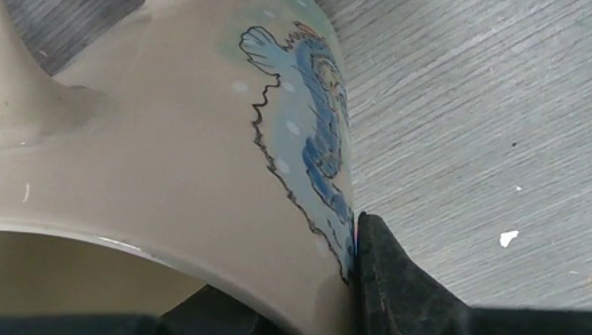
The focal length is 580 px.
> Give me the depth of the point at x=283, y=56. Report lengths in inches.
5.3 in, roughly.
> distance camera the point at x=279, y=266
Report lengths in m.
About 0.088 m from the camera.
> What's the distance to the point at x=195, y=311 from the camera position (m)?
0.082 m, roughly.
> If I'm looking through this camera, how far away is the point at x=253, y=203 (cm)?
9.2 cm.
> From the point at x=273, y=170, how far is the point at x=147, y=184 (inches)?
Roughly 1.0 in in a straight line.
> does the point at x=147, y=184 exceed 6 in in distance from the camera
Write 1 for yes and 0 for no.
0
